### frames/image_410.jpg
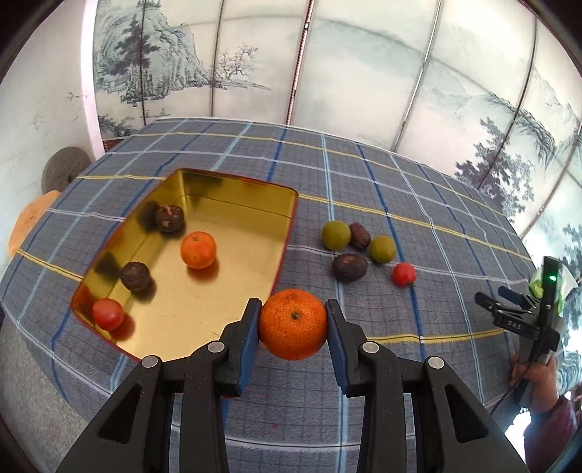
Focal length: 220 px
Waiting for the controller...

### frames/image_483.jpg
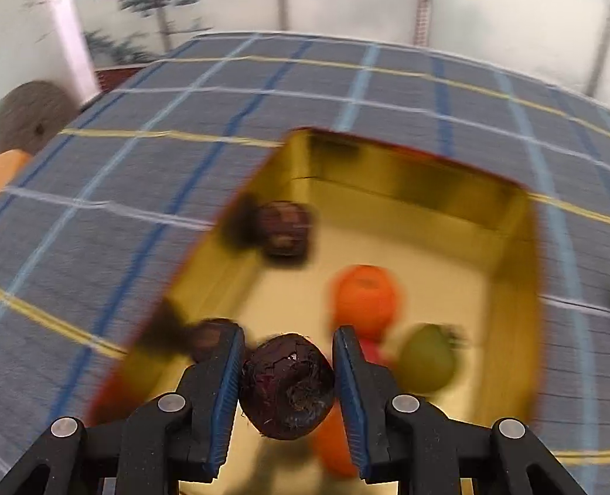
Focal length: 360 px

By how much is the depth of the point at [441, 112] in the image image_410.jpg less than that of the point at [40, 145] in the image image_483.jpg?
504 mm
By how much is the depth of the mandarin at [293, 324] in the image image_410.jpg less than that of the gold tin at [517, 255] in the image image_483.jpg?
112 mm
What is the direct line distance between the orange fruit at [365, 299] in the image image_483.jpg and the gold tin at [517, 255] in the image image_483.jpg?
115 mm
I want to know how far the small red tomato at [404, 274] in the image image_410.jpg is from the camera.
245 mm
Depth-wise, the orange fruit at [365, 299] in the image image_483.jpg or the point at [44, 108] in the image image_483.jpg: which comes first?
The orange fruit at [365, 299] in the image image_483.jpg
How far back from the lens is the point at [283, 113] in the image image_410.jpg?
860 mm
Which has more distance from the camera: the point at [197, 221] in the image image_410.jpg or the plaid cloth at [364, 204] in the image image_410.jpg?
The plaid cloth at [364, 204] in the image image_410.jpg
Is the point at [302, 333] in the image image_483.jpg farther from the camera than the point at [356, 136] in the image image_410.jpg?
No
